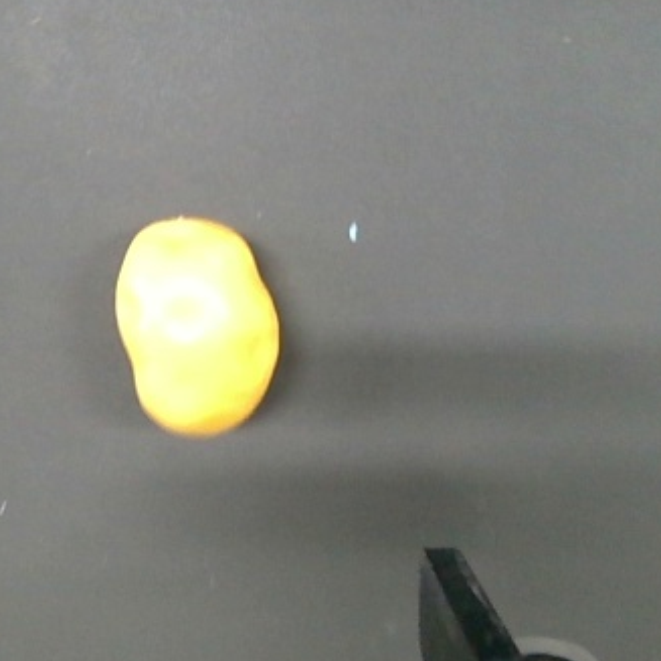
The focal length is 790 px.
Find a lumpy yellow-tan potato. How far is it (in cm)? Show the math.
Position in the image: (193, 302)
Opposite edges: (168, 221), (228, 429)
Apparent size = sqrt((228 - 168)^2 + (429 - 221)^2) = 216 px
Real size: about 9.2 cm
Depth = focal length * real size / apparent size = 790 * 9.2 / 216 = 33.6 cm
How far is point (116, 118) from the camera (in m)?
0.36
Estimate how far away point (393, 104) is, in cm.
35.4
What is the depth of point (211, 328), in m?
0.32
